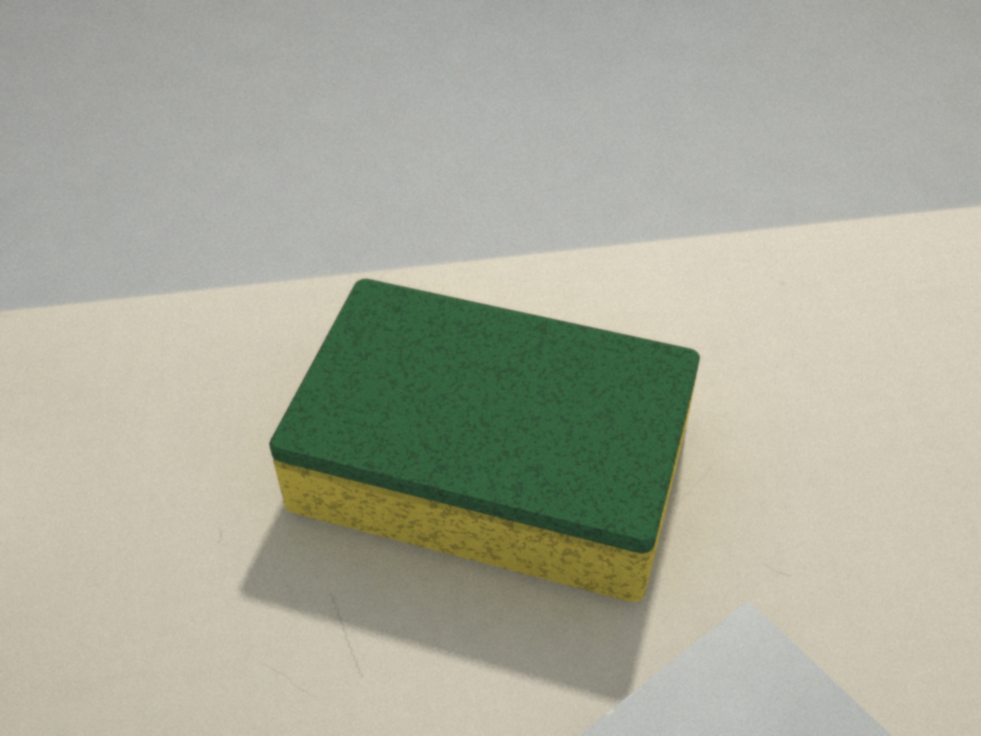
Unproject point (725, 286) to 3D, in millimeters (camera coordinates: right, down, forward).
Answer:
(79, -27, 383)

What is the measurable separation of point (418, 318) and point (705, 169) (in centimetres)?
119.4

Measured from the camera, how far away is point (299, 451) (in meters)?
0.300

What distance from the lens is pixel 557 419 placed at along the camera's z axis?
1.004 feet

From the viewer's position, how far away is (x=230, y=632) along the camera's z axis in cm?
30.0

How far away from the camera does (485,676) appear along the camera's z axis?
0.292 metres

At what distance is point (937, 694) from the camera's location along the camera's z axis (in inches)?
11.33

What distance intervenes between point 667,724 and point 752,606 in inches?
1.58

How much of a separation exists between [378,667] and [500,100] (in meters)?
1.343

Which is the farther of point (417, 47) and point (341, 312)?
point (417, 47)

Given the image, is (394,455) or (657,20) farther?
(657,20)

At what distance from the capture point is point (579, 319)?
1.226 ft

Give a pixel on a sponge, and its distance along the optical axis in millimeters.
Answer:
(490, 436), 303 millimeters

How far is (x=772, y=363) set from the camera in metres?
0.361

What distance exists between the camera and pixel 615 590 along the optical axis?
0.301 meters

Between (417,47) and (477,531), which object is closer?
(477,531)

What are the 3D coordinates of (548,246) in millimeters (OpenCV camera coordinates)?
(71, -146, 1370)

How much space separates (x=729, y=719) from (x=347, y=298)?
0.519 feet
